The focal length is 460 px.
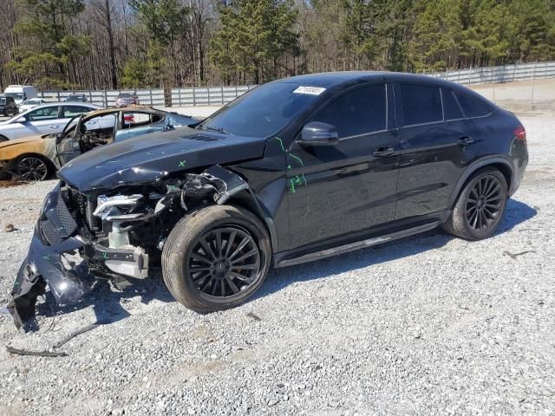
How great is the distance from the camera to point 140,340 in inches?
130

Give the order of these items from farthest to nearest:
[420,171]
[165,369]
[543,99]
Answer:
[543,99] > [420,171] > [165,369]

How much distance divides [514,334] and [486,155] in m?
2.20

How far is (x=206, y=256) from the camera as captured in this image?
357cm

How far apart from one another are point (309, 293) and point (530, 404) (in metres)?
1.82

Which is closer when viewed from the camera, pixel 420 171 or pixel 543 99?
pixel 420 171

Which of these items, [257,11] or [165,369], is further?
[257,11]

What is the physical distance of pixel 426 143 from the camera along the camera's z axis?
4.43m

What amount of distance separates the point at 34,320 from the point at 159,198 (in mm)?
1329

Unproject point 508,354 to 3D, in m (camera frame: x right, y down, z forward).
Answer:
(1.55, 0.98, 3.08)

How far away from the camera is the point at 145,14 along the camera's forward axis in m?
48.0

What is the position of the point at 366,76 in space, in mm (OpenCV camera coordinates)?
(829, -1226, 4289)

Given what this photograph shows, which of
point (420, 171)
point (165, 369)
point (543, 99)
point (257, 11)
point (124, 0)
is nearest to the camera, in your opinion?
point (165, 369)

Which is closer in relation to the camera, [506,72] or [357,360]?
[357,360]

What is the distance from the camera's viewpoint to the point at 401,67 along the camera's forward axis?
53750 mm

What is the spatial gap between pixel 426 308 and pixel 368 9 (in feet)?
169

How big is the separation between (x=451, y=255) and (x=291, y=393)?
2687 millimetres

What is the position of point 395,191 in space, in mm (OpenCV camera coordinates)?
(1113, -159, 4324)

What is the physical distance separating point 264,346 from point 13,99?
31518 millimetres

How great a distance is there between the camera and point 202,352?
316cm

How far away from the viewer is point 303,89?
13.9ft

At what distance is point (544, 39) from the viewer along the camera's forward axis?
6462cm

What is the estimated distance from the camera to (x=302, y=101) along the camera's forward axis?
403 cm
